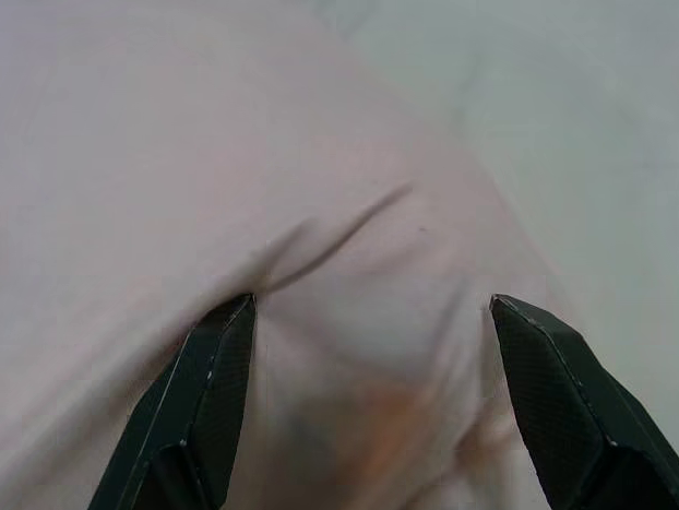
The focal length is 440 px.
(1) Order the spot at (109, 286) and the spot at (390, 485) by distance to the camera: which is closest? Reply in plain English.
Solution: The spot at (109, 286) is the nearer one.
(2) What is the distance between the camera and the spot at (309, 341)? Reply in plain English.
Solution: It's roughly 4.3 in from the lens.
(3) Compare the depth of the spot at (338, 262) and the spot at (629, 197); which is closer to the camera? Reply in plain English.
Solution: The nearer one is the spot at (338, 262).
